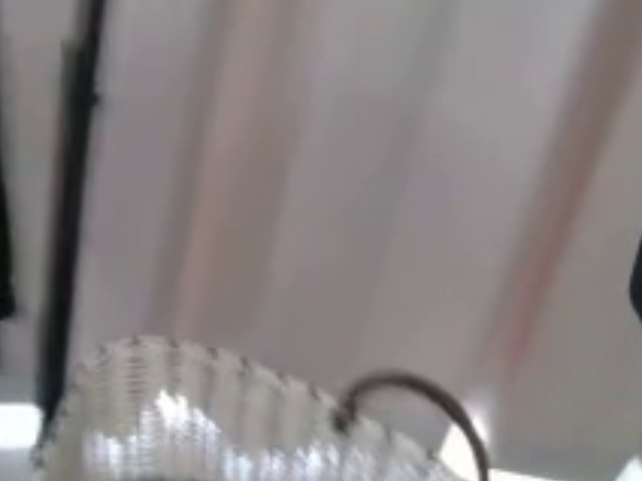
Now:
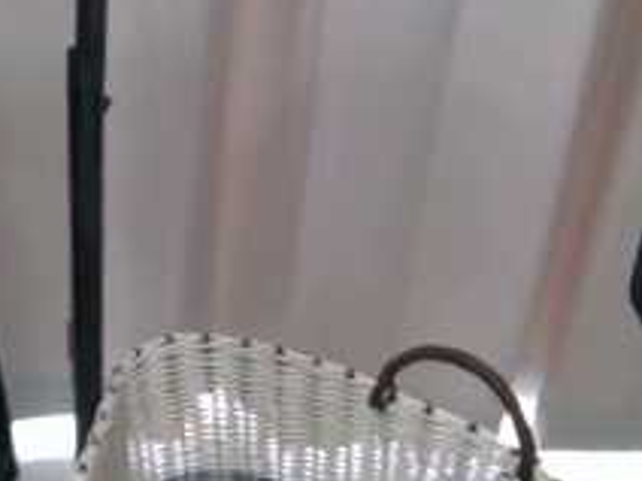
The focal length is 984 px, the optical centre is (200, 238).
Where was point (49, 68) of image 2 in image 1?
[45, 56]
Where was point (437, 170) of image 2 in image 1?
[415, 199]
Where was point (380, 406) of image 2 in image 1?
[340, 427]
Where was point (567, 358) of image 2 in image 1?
[518, 393]
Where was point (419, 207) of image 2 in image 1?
[394, 233]
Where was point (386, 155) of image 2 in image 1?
[366, 180]
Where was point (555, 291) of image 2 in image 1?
[519, 329]
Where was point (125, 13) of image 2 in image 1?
[122, 15]
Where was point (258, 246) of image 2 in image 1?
[232, 258]
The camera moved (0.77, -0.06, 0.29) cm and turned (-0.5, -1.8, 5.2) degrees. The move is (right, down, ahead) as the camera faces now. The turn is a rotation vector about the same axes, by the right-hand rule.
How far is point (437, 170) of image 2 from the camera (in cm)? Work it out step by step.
Same point in image 1: (415, 199)
Lens distortion: small
Without the rotation = (415, 199) rotated by (0.5, 1.8, -5.2) degrees = (443, 169)
Shift in x = 443 - 437 = 6 px, too small to triangulate
Depth: about 112.5 cm
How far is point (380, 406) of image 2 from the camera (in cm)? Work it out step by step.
Same point in image 1: (340, 427)
Lens distortion: small
Without the rotation = (340, 427) rotated by (0.5, 1.8, -5.2) degrees = (388, 404)
Shift in x = 388 - 380 = 8 px, too small to triangulate
Depth: about 83.5 cm
